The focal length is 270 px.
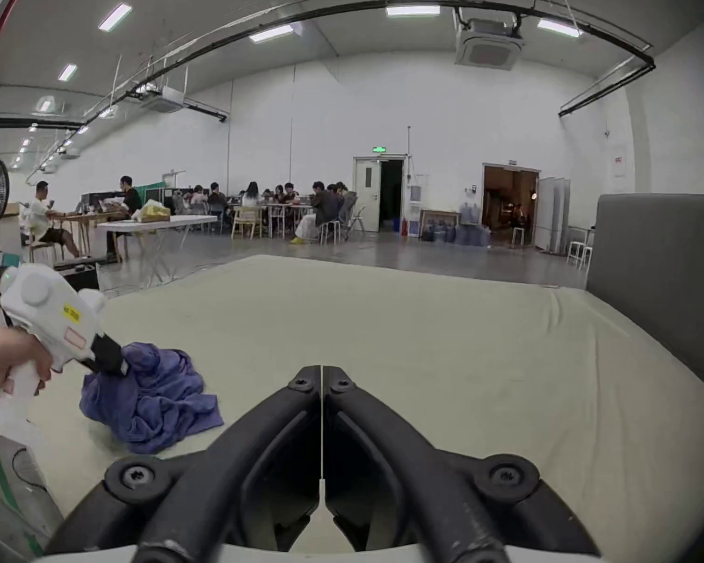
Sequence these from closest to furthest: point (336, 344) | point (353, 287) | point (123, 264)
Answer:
point (336, 344) → point (353, 287) → point (123, 264)

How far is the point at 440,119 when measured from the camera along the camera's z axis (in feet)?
19.203

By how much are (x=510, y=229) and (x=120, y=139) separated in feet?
47.801

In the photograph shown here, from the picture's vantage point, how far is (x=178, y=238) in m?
5.204

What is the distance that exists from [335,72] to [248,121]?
327.0cm

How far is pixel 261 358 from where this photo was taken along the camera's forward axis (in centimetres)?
56.4

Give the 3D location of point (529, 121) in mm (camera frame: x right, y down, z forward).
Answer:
(4897, -3990, 5207)

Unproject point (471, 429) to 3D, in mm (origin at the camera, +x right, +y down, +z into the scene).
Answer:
(207, 254, 385)

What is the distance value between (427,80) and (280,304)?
750.3cm

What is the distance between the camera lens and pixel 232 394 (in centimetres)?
43.5

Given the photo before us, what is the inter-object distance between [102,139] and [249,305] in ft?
40.404

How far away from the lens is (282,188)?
6618mm

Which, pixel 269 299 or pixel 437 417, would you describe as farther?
pixel 269 299

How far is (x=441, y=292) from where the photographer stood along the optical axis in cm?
106.4

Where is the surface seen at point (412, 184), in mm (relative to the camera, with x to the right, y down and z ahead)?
(1620, -2495, 6520)

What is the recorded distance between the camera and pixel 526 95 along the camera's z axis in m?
4.976

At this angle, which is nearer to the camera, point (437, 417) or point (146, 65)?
point (437, 417)

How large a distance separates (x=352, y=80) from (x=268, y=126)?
293.5 centimetres

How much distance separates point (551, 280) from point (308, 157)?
261.31 inches

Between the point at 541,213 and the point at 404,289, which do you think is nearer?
the point at 404,289

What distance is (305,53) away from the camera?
5596 mm

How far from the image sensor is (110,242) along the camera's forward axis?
2.695 m

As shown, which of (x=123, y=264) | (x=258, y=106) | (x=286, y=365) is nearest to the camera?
(x=286, y=365)
